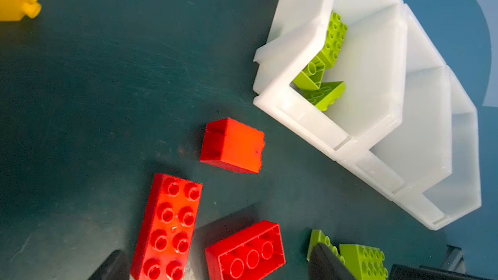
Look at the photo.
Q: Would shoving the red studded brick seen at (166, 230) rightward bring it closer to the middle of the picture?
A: yes
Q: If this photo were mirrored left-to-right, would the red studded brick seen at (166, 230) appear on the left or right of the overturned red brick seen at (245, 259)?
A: right
